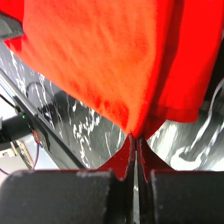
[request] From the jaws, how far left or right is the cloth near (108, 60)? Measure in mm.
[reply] 23 millimeters to the left.
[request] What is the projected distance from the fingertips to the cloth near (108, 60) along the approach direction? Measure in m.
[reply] ~0.050 meters.
